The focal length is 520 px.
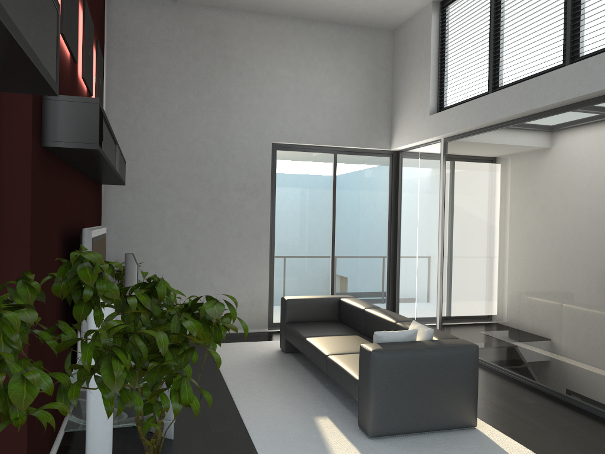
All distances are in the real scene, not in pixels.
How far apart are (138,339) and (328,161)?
689 centimetres

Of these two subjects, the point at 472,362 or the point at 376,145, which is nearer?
the point at 472,362

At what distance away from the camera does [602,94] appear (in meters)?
4.38

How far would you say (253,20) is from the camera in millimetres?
7349

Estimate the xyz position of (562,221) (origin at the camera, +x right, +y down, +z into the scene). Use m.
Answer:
(2.40, -0.05, 4.83)

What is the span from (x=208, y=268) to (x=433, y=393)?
4.08 m

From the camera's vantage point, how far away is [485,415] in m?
4.37

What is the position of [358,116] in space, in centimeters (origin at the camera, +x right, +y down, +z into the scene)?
(84, -165, 781)

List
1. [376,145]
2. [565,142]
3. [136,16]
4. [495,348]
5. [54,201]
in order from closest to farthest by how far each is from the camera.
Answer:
1. [54,201]
2. [565,142]
3. [495,348]
4. [136,16]
5. [376,145]

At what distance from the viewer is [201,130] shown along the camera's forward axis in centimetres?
717

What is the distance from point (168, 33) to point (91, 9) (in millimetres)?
1771

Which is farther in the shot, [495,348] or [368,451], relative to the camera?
[495,348]

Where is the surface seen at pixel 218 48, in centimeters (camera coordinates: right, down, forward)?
(-116, -246, 722)

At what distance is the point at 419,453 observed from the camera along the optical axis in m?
3.60

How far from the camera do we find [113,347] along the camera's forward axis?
1.01m

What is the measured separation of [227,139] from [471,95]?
10.6 feet

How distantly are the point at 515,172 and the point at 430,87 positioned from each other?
197 cm

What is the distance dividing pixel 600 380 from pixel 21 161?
4.60 m

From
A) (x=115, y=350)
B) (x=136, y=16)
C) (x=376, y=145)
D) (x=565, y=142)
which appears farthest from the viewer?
(x=376, y=145)

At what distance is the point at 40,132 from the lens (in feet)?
9.72

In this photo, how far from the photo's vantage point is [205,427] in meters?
3.98

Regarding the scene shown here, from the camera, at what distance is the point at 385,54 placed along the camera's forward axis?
26.0ft

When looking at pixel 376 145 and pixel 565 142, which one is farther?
pixel 376 145
